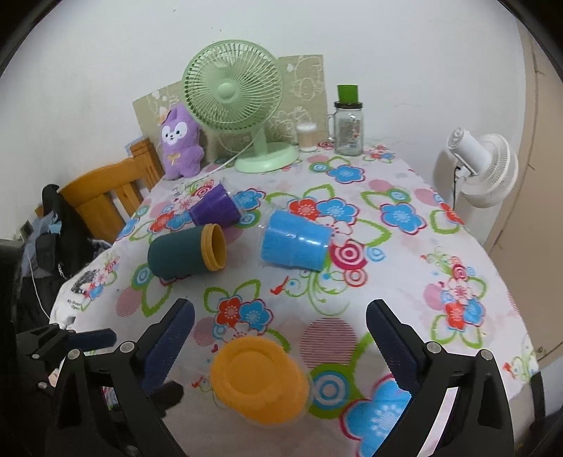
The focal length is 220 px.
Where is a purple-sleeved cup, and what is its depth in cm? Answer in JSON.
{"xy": [217, 207], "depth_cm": 32.3}
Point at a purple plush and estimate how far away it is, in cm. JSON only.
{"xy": [182, 153], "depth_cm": 52.4}
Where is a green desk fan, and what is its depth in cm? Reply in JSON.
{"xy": [233, 84], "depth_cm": 32.6}
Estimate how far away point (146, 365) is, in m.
0.058
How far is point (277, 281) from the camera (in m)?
0.265
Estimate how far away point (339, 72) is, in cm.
47.0
